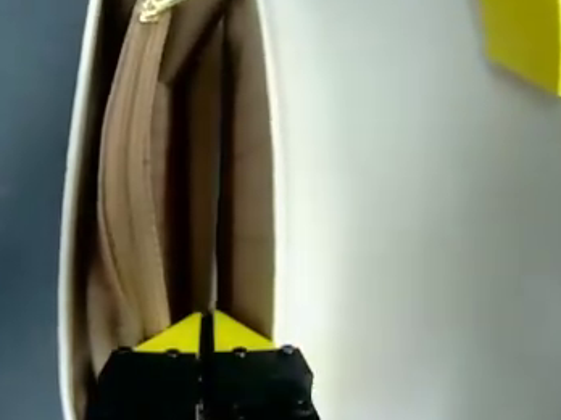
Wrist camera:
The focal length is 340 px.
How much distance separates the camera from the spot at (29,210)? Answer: Around 15.3 cm
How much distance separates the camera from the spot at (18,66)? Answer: Around 14.6 cm
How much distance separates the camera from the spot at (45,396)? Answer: Around 15.0 cm
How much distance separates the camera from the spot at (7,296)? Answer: Around 14.1 cm
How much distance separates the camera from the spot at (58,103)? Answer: Around 16.4 cm
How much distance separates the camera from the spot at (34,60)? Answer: Around 15.3 cm
